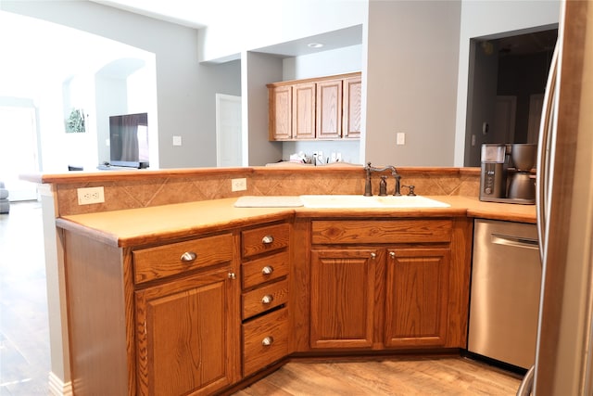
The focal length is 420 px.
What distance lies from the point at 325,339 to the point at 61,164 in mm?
9077

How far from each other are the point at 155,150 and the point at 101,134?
3.07 meters

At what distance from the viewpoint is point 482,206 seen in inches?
87.4

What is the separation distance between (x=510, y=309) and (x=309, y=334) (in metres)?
1.00

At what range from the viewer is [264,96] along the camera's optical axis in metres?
5.57

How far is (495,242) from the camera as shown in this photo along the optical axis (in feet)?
6.73

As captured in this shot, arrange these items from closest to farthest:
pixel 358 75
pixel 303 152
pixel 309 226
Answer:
pixel 309 226 → pixel 358 75 → pixel 303 152

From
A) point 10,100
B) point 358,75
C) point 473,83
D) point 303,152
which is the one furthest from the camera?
point 10,100

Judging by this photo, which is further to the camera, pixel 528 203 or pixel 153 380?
pixel 528 203

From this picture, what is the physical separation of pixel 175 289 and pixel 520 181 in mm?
1842

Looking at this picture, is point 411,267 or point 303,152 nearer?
point 411,267

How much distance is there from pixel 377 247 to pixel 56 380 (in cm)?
163

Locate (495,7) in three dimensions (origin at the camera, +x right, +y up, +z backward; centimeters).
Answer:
(176, 168, -371)

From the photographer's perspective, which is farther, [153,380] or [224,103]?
[224,103]

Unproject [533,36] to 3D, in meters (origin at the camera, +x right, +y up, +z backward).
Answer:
(2.88, 1.96, -5.10)

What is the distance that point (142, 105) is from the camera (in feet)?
25.6

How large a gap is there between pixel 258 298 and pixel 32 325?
5.75 ft

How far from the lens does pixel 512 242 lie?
6.56 feet

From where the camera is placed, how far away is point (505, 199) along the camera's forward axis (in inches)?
91.0

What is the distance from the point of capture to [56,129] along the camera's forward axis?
30.1 ft

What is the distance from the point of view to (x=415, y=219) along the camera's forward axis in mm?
2102

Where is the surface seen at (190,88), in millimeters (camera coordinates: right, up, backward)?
(-1474, 1519, -5816)

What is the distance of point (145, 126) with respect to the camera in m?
6.90
